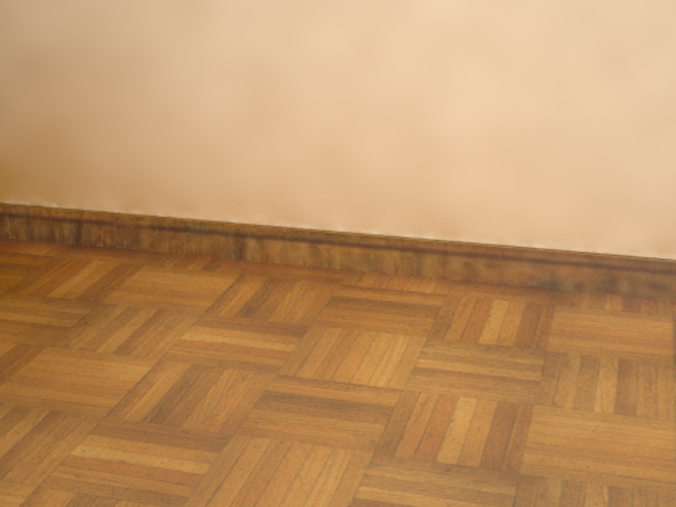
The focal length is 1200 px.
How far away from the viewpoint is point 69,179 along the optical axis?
322 cm

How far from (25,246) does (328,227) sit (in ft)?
2.77

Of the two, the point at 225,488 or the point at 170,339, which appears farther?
the point at 170,339

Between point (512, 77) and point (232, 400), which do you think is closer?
point (232, 400)

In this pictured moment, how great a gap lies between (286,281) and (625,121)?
0.91m

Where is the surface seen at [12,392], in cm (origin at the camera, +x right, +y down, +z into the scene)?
(-65, 27, 244)

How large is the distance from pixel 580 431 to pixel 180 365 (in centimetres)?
82

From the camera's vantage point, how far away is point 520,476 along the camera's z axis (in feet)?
7.06

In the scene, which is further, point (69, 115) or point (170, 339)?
point (69, 115)

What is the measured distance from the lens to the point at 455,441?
2267 mm

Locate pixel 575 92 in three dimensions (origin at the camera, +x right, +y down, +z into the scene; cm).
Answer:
(56, -38, 281)

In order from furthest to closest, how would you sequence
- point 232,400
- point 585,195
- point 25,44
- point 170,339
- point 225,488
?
point 25,44, point 585,195, point 170,339, point 232,400, point 225,488

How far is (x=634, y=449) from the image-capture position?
7.35 ft

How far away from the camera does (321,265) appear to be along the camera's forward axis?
3109 millimetres

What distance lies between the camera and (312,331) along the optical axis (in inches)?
107

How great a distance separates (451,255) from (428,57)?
0.50 m

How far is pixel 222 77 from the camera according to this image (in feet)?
9.89

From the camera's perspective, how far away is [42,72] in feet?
10.3

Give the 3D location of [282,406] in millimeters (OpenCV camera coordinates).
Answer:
(-108, 288, 2392)

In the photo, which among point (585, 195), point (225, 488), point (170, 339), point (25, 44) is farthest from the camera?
point (25, 44)

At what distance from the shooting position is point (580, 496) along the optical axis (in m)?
2.09

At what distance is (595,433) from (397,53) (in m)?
1.05

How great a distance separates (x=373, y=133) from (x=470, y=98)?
261 millimetres
